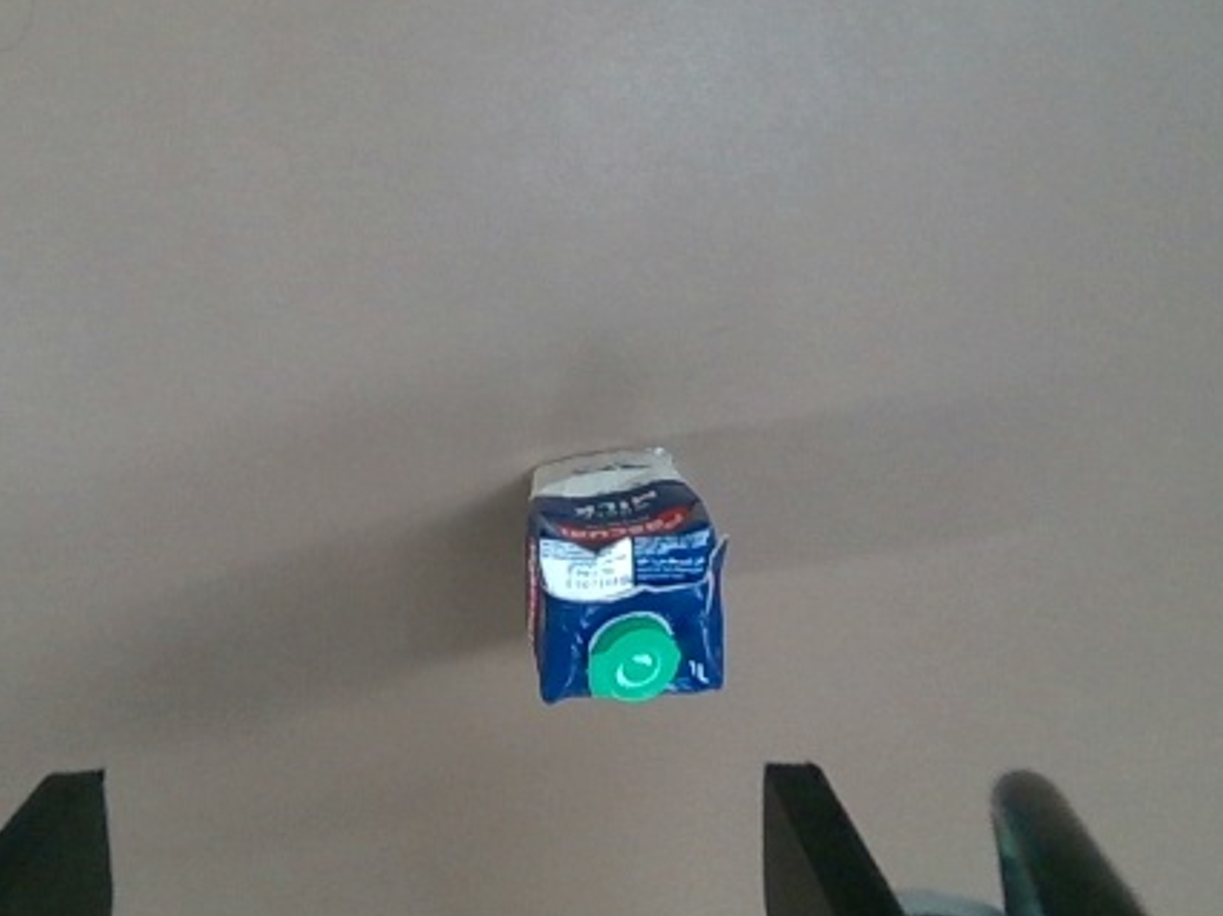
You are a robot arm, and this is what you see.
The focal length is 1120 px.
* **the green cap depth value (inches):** 16
